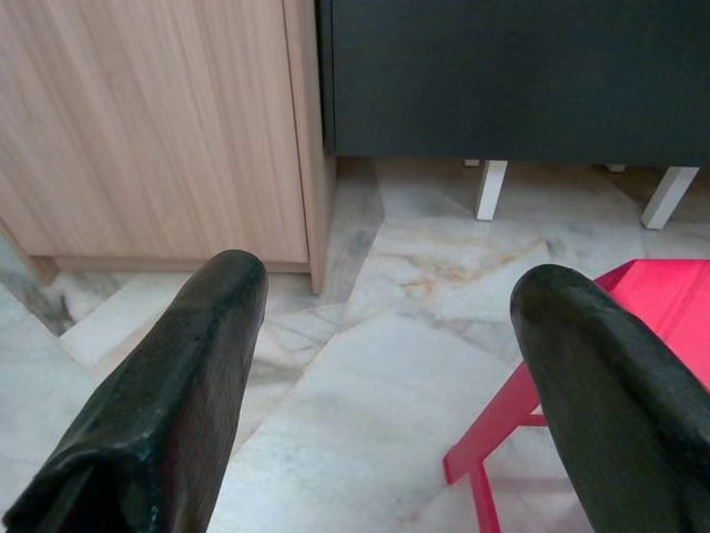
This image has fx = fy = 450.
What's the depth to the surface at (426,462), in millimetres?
664 millimetres
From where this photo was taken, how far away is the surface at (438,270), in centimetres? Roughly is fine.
96 centimetres
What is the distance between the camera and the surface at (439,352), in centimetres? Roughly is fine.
81 centimetres
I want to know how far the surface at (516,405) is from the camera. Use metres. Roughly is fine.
0.45 metres
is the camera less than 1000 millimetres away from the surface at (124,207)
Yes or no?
yes
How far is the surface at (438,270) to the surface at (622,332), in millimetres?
894 millimetres
